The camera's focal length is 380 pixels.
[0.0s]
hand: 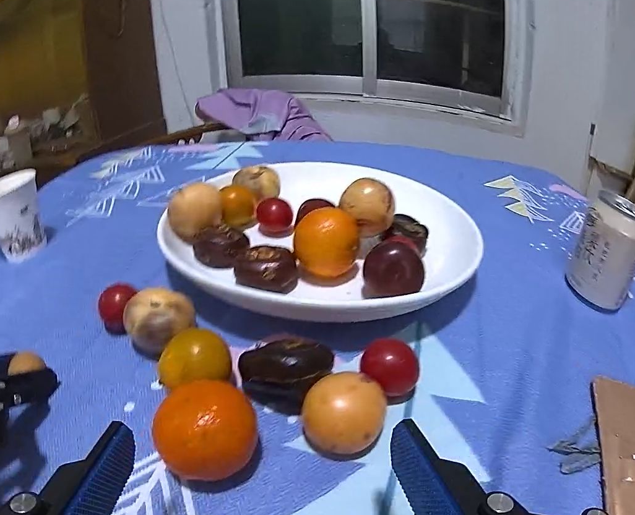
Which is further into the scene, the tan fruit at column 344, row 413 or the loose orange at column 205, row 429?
The tan fruit.
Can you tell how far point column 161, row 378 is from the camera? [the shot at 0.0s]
169mm.
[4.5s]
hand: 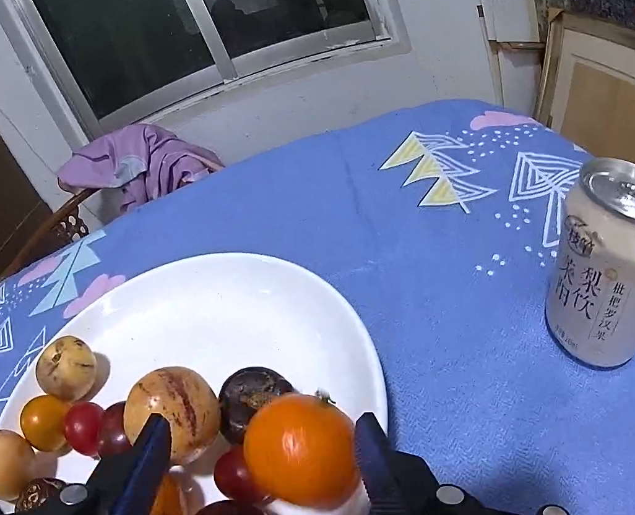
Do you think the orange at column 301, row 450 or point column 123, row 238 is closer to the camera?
The orange at column 301, row 450.
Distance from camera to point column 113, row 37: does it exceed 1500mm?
No.
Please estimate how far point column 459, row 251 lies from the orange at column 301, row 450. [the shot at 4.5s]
179mm.
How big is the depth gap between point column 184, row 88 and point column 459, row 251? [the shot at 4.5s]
935mm.
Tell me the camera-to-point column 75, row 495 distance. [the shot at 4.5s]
58mm.
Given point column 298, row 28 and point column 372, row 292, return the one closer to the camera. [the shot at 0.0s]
Point column 372, row 292.
